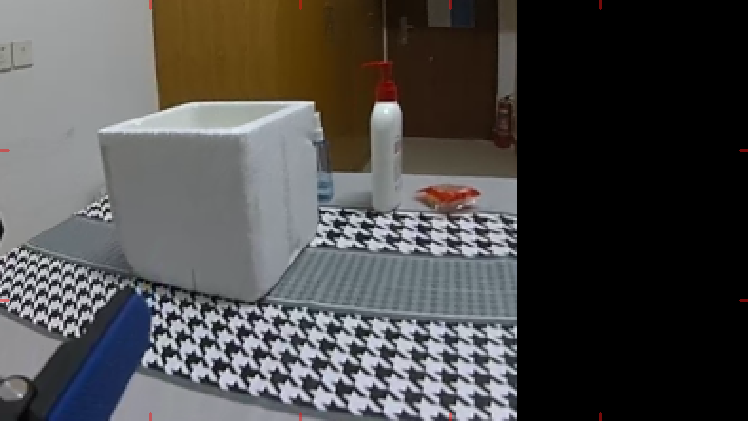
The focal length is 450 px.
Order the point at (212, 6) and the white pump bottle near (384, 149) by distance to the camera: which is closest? white pump bottle near (384, 149)
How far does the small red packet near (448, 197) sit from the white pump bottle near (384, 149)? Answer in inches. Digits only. 4.4
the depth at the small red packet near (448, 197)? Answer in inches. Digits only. 21.7
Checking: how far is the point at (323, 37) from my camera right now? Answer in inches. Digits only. 81.9
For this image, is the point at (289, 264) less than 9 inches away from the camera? no
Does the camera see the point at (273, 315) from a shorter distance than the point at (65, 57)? yes
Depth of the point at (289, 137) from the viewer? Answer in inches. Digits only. 17.0
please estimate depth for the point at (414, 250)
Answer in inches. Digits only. 18.7
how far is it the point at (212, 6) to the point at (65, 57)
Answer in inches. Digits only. 24.7
